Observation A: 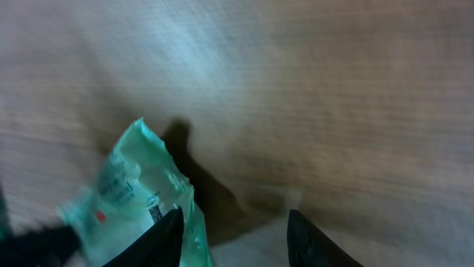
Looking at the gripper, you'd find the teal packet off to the left in this shot.
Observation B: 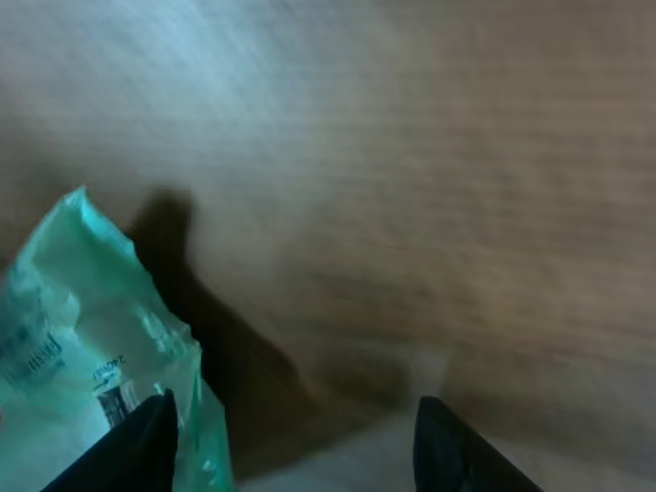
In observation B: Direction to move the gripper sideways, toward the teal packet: left.
